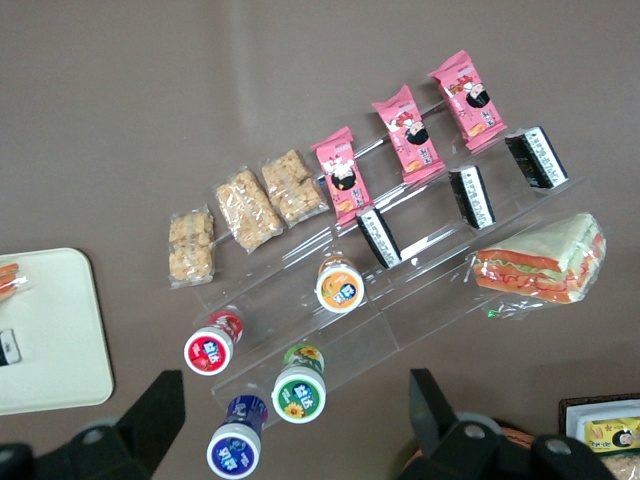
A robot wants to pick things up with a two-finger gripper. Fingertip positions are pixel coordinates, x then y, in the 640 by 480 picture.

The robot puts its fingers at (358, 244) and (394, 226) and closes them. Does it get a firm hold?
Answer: Yes

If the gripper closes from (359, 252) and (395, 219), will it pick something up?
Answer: Yes

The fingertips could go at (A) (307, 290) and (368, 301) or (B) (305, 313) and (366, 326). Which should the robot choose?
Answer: A

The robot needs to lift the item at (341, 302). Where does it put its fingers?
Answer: [[308, 286], [370, 281]]

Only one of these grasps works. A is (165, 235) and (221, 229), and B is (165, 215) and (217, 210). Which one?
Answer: A

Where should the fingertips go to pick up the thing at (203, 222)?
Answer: [[167, 251], [220, 244]]

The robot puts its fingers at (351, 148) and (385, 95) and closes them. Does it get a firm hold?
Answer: No

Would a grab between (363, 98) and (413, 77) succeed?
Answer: No

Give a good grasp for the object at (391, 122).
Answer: [[381, 150], [431, 132]]

